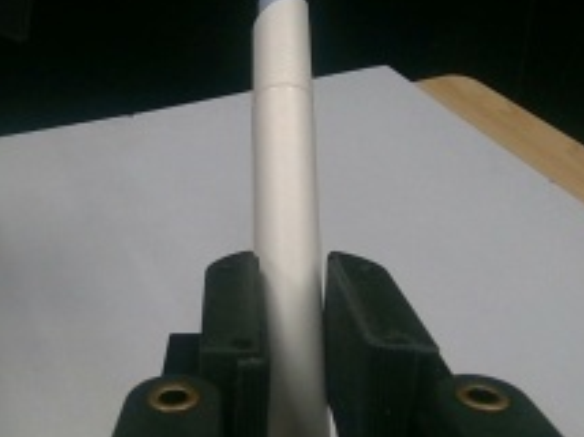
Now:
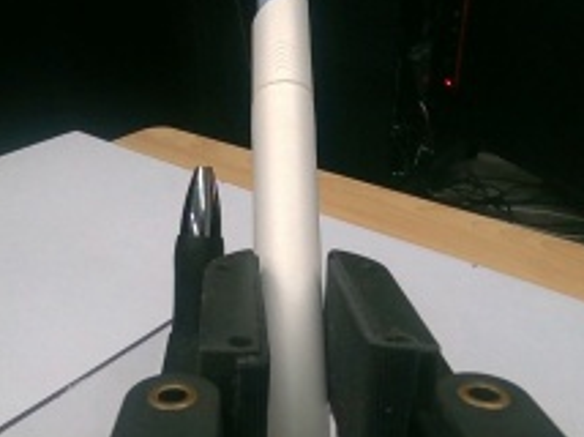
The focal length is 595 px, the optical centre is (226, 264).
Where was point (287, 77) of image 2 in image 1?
moved
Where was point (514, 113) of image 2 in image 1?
out of view
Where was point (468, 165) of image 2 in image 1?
out of view
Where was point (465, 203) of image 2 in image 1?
out of view
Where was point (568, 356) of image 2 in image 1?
out of view
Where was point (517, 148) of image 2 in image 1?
out of view
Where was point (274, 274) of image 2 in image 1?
moved
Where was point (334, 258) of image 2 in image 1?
on the gripper
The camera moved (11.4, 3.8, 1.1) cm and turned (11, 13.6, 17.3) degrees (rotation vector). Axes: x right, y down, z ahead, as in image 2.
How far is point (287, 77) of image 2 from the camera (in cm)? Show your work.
In image 1: it moved, so can't triangulate
Depth by eye ≈ 11.7 cm
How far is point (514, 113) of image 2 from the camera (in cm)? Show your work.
In image 1: out of view, so can't triangulate
Depth by eye ≈ 182.2 cm
